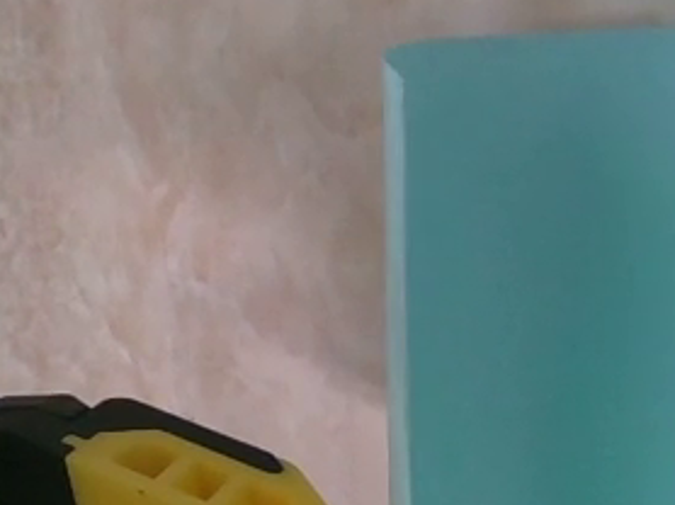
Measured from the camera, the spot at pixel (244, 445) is 0.18 m away.
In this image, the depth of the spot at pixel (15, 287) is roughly 0.51 m.
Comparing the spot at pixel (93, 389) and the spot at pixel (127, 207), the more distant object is the spot at pixel (93, 389).
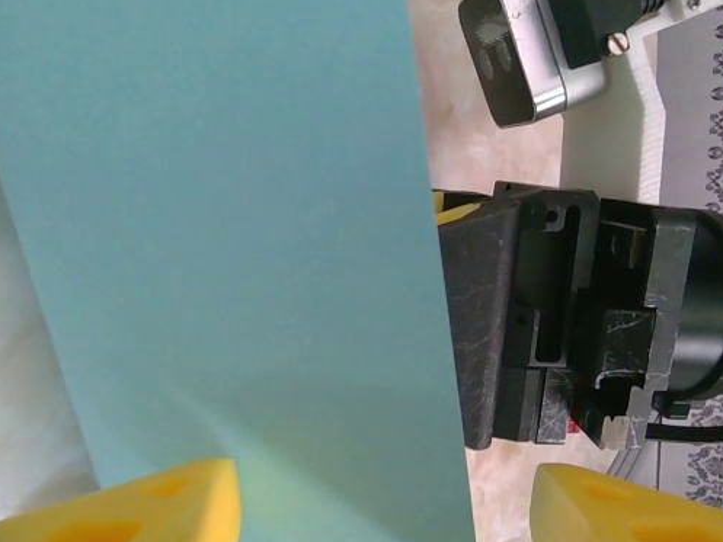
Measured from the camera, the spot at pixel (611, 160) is 0.14 m away.
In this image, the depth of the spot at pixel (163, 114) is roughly 0.09 m.
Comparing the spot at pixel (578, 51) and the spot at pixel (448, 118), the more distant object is the spot at pixel (448, 118).
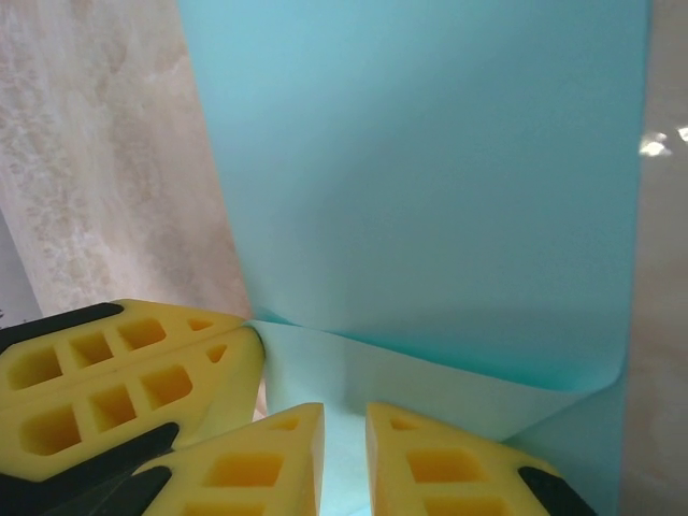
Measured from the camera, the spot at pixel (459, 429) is 0.08 m away.
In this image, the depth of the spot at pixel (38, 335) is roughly 0.10 m.
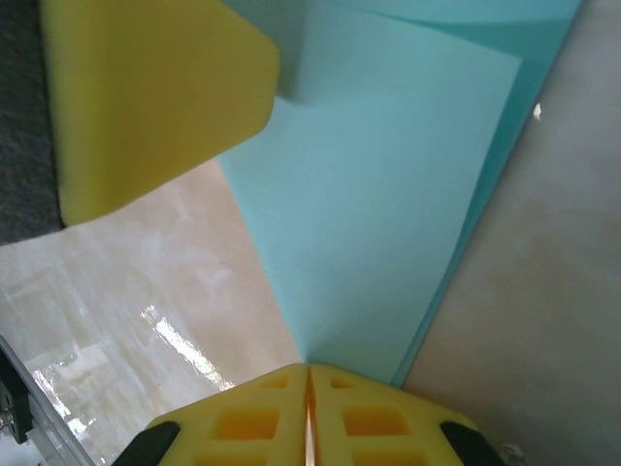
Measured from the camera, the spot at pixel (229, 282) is 0.10 m away.
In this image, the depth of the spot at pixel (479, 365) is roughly 0.07 m.
